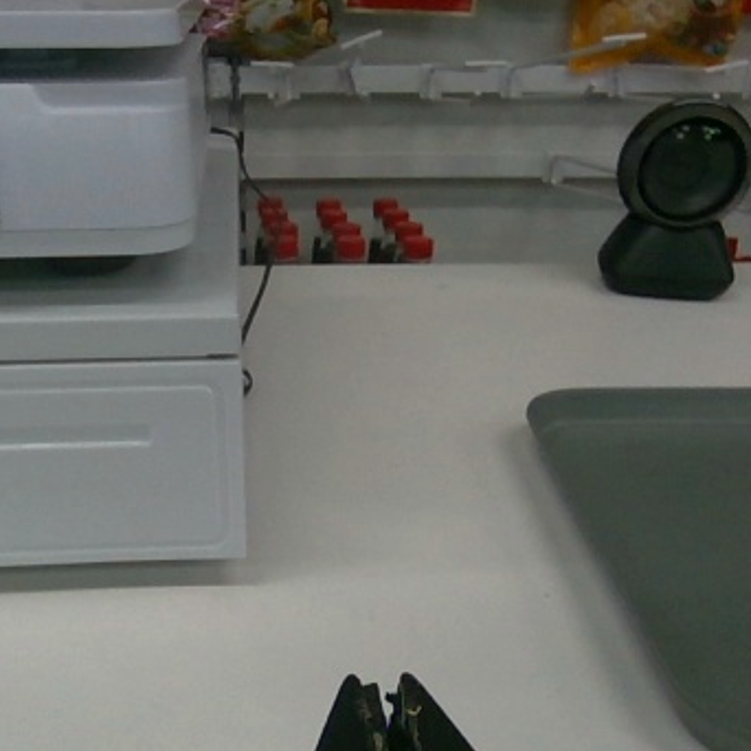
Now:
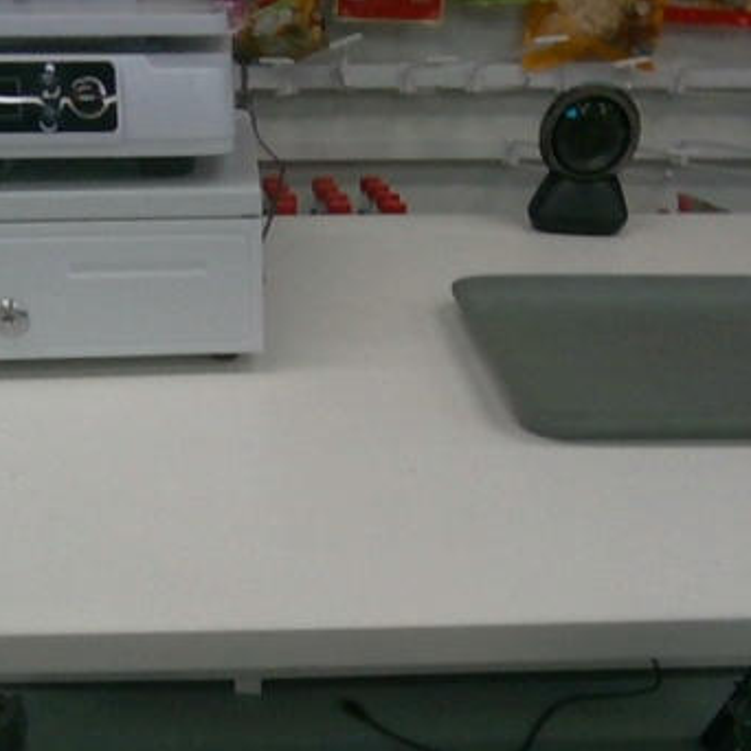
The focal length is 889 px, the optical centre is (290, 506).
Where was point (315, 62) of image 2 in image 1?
[320, 62]
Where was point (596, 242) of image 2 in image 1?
[695, 311]
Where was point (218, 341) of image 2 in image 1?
[173, 544]
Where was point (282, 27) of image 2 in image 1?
[280, 20]
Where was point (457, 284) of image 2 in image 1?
[535, 404]
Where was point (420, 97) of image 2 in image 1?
[445, 104]
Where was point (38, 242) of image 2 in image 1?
out of view
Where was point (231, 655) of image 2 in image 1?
out of view
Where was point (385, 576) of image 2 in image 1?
out of view
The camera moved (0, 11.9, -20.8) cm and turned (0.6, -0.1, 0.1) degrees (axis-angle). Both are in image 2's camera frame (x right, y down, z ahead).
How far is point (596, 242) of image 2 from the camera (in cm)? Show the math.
Match in image 1: (695, 311)
Lens distortion: small
Corrected for the turn = (695, 311) rotated by (-0.6, 0.1, -0.1) degrees = (696, 320)
Disparity in x = 696 - 596 = 100 px
Pixels from centre = 696 - 290 = 406 px
Depth = (focal length * move right - pixels from centre * move ahead) / disparity = (889 * 0 - 406 * (-20.8)) / 100 = (0 - (-8444.8)) / 100 = 8444.8 / 100 = 84.4 cm
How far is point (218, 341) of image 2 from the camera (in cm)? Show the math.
Match in image 1: (173, 544)
Lens distortion: small
Corrected for the turn = (173, 544) rotated by (-0.6, 0.1, -0.1) degrees = (175, 554)
Disparity in y = 554 - 341 = 213 px
Pixels from centre = 554 - 506 = 48 px
Depth = (focal length * move down - pixels from centre * move ahead) / disparity = (889 * 11.9 - 48 * (-20.8)) / 213 = (10579.1 - (-998.4)) / 213 = 11577.5 / 213 = 54.4 cm
